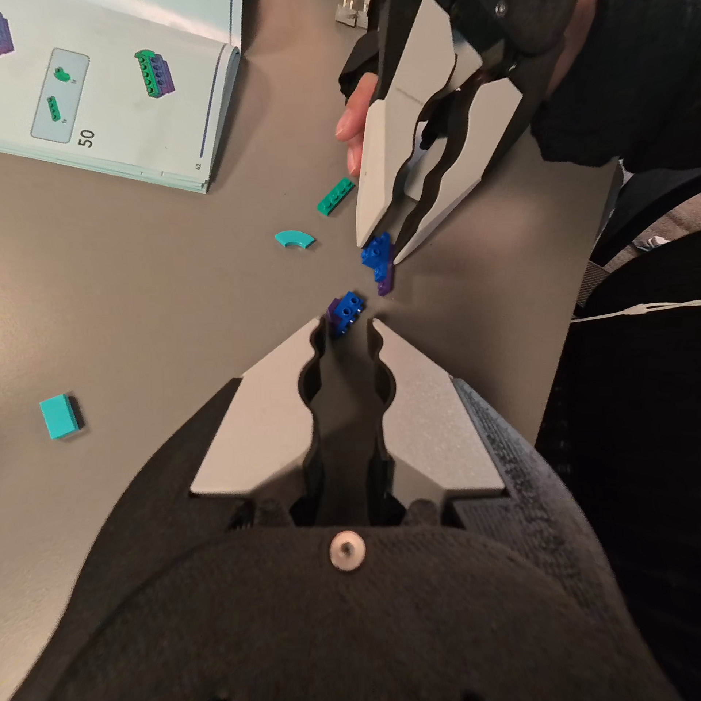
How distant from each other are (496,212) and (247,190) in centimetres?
17.6

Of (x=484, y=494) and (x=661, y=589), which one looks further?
(x=661, y=589)

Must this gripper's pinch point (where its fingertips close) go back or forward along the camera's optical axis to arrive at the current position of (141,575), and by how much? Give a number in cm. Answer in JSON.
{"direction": "back", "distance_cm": 10.2}

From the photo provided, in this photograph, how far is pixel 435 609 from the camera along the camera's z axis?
4.4 cm

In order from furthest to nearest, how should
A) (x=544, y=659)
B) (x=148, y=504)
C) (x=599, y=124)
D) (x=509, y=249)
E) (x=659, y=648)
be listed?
(x=599, y=124), (x=509, y=249), (x=659, y=648), (x=148, y=504), (x=544, y=659)

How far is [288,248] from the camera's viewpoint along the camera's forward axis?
168 mm

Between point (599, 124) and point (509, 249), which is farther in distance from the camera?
point (599, 124)

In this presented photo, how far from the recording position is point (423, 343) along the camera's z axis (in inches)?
6.67

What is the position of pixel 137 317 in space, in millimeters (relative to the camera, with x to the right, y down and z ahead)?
(-100, -15, 138)

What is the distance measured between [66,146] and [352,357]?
18.5 centimetres

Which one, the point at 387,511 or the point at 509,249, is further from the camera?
the point at 509,249

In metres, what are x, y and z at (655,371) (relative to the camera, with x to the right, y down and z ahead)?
(0.165, 0.012, 0.159)

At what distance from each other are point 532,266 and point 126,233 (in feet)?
0.82

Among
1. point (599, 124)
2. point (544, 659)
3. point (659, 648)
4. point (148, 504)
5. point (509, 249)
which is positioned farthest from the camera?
point (599, 124)

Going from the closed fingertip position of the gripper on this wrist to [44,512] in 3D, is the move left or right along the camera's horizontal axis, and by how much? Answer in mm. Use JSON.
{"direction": "left", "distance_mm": 113}

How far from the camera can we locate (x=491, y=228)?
21.2 cm

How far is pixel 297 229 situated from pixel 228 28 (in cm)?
15.8

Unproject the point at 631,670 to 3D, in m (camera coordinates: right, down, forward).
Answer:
(0.039, 0.045, 0.041)

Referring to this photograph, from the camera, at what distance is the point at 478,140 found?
15.3 centimetres

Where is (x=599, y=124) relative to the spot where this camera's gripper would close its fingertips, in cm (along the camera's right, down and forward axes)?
(20.1, -16.7, 8.5)

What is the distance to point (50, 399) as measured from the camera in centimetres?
11.7

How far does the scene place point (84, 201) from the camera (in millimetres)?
149

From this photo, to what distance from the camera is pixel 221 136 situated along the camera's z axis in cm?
18.3

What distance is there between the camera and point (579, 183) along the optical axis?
0.26 m

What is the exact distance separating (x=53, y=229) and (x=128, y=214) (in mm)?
32

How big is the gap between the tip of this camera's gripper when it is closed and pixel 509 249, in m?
0.14

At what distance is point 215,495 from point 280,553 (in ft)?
0.07
